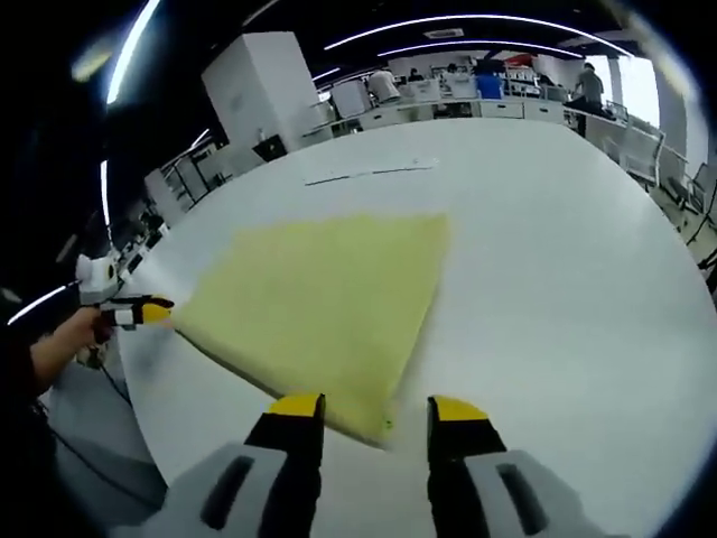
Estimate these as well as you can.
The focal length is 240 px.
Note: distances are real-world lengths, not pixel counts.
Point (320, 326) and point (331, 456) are 10.3 cm apart.
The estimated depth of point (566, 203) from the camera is 20.8 cm.
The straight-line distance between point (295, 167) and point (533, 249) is 79.8 cm.
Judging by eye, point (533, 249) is 17.8 cm from the camera.
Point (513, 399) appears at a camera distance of 10.7 cm.
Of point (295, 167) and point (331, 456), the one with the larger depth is point (295, 167).
